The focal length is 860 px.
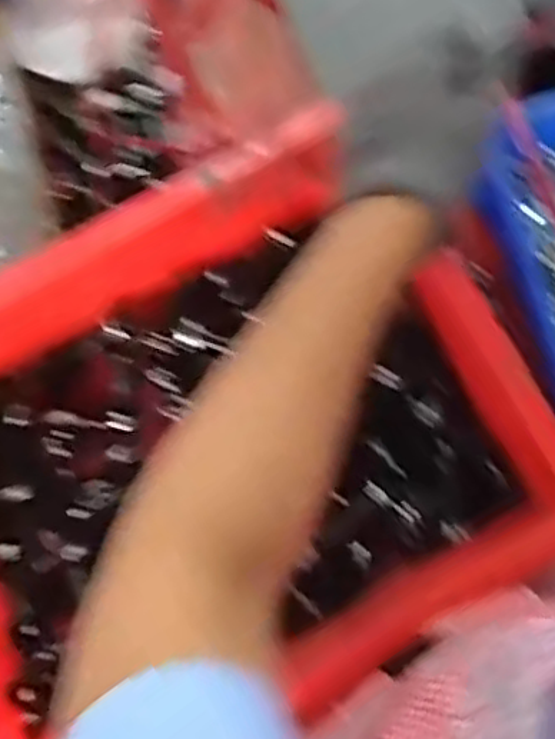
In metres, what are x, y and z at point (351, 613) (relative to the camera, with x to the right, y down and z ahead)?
(0.052, 0.163, 0.600)

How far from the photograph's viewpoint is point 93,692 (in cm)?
31.2

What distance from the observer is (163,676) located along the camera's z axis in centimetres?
28.7

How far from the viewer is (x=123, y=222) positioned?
62.0 centimetres

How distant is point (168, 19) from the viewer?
2.233 feet

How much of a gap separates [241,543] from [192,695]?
7.9 centimetres

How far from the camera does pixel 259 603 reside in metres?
0.351

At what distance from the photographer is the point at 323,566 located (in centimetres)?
60.0

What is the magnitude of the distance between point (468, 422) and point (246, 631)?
294mm

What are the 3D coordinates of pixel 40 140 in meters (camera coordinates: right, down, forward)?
(-0.181, -0.179, 0.667)

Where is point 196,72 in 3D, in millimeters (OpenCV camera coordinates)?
(-64, -240, 678)

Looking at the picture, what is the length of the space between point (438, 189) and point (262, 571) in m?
0.194

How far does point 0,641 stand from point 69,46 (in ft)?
1.438

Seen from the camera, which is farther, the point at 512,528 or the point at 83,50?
the point at 83,50

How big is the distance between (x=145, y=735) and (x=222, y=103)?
0.514m

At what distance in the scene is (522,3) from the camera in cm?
54.6

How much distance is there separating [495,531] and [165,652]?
1.039ft

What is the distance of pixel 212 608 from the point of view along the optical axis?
13.38 inches

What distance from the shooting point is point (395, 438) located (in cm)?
58.8
